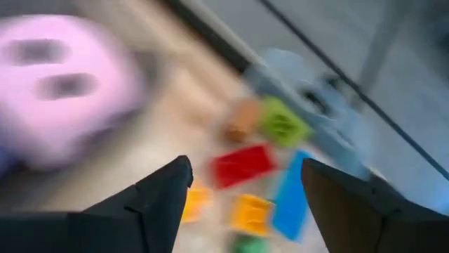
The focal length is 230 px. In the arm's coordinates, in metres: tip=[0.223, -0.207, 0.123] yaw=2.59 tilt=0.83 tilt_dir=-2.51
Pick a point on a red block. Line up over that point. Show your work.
Red block: pixel (245, 164)
Going straight down, the gripper lands at: (182, 196)
Error right in the picture ~ 0.054 m
Error up in the picture ~ 0.030 m
Picture right, in the arm's axes = (cos(yaw), sin(yaw)) = (cos(2.59), sin(2.59)) = (-0.852, 0.524)
Picture up, in the arm's axes = (-sin(yaw), cos(yaw)) = (-0.524, -0.852)
Move = error right * picture right + error up * picture up = 0.054 * (-0.852, 0.524) + 0.030 * (-0.524, -0.852) = (-0.062, 0.003) m
Goal = tip + move = (0.223, -0.207) + (-0.062, 0.003) = (0.161, -0.204) m
Length of the move = sqrt((-0.062)**2 + 0.003**2) = 0.062 m
Lined up already (within 0.02 m)? 0.062 >= 0.02, so no
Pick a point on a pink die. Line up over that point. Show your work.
Pink die: pixel (72, 85)
Going straight down, the gripper lands at: (182, 196)
Error right in the picture ~ -0.092 m
Error up in the picture ~ 0.052 m
Picture right, in the arm's axes = (cos(yaw), sin(yaw)) = (cos(2.59), sin(2.59)) = (-0.852, 0.524)
Picture up, in the arm's axes = (-sin(yaw), cos(yaw)) = (-0.524, -0.852)
Move = error right * picture right + error up * picture up = -0.092 * (-0.852, 0.524) + 0.052 * (-0.524, -0.852) = (0.051, -0.093) m
Goal = tip + move = (0.223, -0.207) + (0.051, -0.093) = (0.274, -0.300) m
Length of the move = sqrt(0.051**2 + (-0.093)**2) = 0.106 m
Lined up already (within 0.02 m)? 0.106 >= 0.02, so no
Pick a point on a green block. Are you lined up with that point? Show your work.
Green block: pixel (284, 127)
Going straight down, the gripper lands at: (182, 196)
Error right in the picture ~ 0.111 m
Error up in the picture ~ 0.081 m
Picture right, in the arm's axes = (cos(yaw), sin(yaw)) = (cos(2.59), sin(2.59)) = (-0.852, 0.524)
Picture up, in the arm's axes = (-sin(yaw), cos(yaw)) = (-0.524, -0.852)
Move = error right * picture right + error up * picture up = 0.111 * (-0.852, 0.524) + 0.081 * (-0.524, -0.852) = (-0.137, -0.011) m
Goal = tip + move = (0.223, -0.207) + (-0.137, -0.011) = (0.086, -0.218) m
Length of the move = sqrt((-0.137)**2 + (-0.011)**2) = 0.137 m
Lined up (within 0.02 m)? 0.137 >= 0.02, so no
